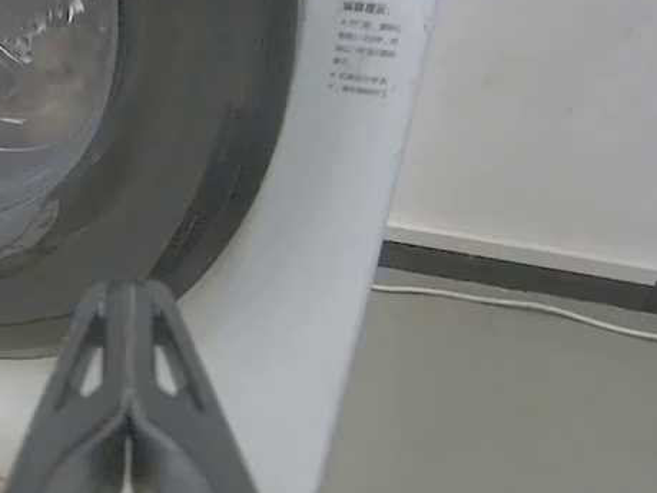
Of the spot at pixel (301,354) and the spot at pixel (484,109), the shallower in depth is the spot at pixel (301,354).
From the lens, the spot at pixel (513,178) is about 99 centimetres away.
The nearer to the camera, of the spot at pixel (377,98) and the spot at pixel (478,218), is the spot at pixel (377,98).
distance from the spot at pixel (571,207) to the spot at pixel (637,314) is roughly 18 centimetres
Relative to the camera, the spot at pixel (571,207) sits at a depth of 100 centimetres.
